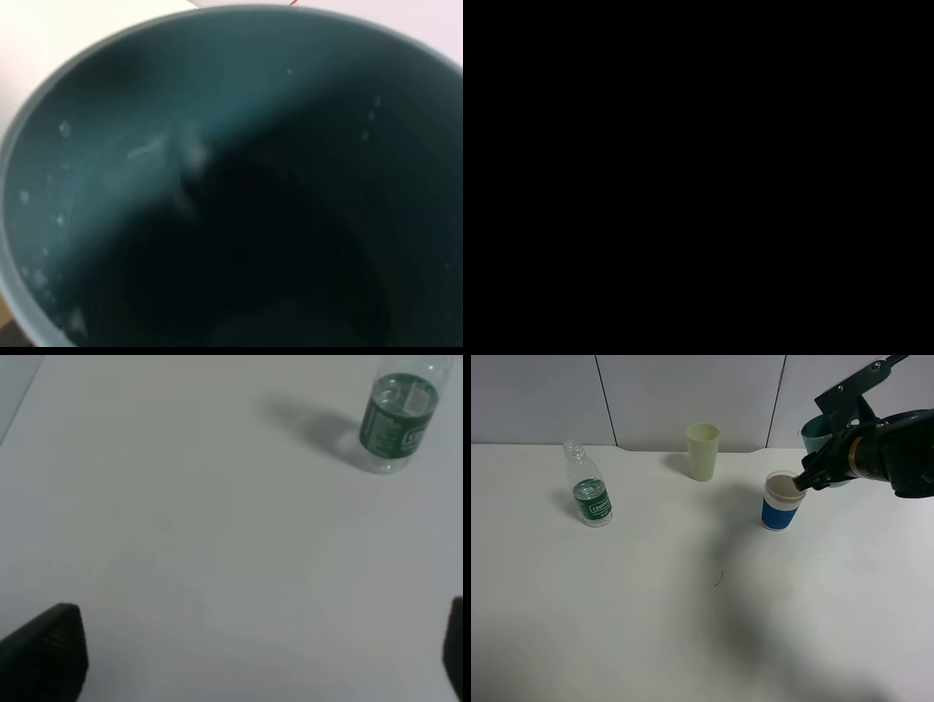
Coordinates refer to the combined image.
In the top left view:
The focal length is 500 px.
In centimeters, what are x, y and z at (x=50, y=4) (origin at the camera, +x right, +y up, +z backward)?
(-10.9, 10.2, -30.6)

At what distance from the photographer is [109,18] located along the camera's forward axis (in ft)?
1.058

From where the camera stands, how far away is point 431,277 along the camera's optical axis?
112mm

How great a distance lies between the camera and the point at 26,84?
275 millimetres

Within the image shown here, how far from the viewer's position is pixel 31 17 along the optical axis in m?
0.296

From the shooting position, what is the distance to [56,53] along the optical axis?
29.3 cm

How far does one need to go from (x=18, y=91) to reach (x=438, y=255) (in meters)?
0.234

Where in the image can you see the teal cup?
[135, 148]

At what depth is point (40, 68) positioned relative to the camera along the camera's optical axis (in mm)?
284

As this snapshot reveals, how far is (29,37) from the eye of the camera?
0.289m

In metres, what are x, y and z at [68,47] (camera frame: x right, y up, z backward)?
(-0.097, 0.074, -0.299)

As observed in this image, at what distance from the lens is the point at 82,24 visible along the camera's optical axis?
310 mm
